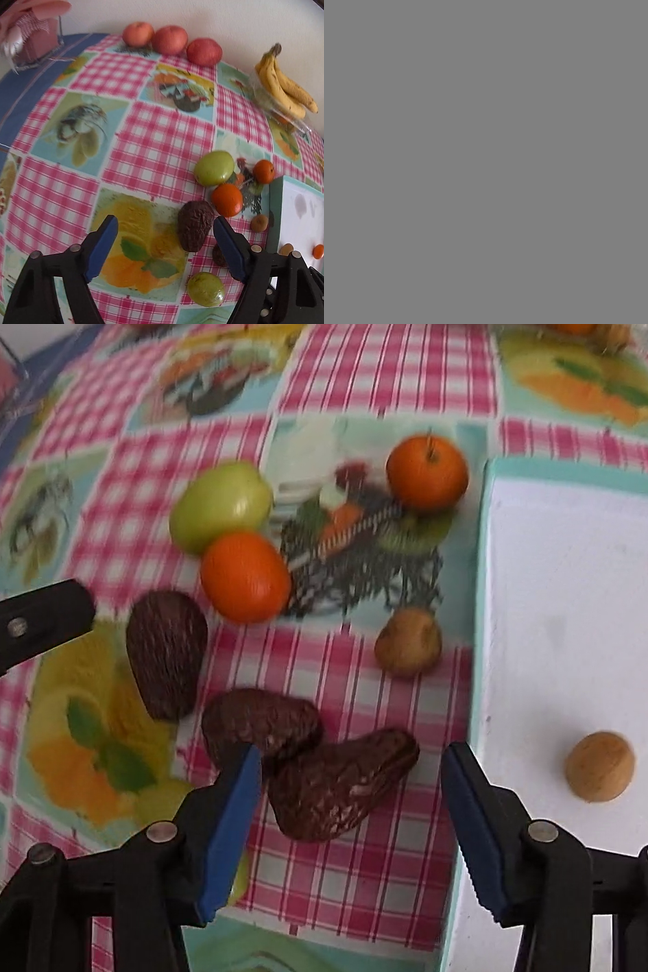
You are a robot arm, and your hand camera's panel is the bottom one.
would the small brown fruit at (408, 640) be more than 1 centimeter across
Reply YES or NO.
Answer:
YES
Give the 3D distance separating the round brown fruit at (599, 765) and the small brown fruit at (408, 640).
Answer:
8.2 centimeters
